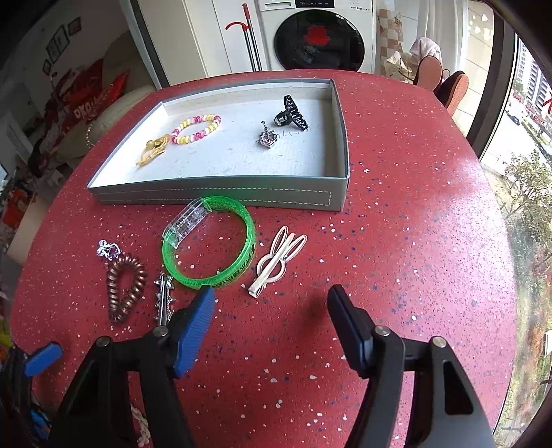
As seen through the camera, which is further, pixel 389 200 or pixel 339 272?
pixel 389 200

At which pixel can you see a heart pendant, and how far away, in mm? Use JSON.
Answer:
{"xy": [267, 140], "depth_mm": 204}

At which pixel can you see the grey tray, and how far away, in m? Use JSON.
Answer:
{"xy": [276, 197], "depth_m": 0.158}

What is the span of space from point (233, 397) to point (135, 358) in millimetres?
74

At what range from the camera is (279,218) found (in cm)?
16.4

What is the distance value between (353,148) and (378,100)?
15.5 cm

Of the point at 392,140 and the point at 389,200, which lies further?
the point at 392,140

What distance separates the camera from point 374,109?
0.236 meters

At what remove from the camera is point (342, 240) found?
0.147 m

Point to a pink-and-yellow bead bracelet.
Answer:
[197,129]

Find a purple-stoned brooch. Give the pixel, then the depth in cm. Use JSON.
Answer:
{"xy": [109, 250], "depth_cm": 16.5}

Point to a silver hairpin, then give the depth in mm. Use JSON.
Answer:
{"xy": [164, 300], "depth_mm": 135}

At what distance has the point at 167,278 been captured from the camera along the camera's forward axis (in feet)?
0.478

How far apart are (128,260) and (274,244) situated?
122mm

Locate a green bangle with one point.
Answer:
(250, 238)

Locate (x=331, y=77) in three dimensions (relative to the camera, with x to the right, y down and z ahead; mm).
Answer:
(117, -303, 311)

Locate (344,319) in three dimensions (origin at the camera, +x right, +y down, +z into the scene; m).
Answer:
(0.033, 0.038, 0.086)

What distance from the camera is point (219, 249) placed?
158 mm

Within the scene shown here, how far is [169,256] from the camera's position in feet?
0.497

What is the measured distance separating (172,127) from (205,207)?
0.209m

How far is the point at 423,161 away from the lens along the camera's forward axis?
0.575 feet

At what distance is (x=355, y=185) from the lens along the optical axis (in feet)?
0.558

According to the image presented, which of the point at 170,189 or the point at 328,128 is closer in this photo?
the point at 170,189
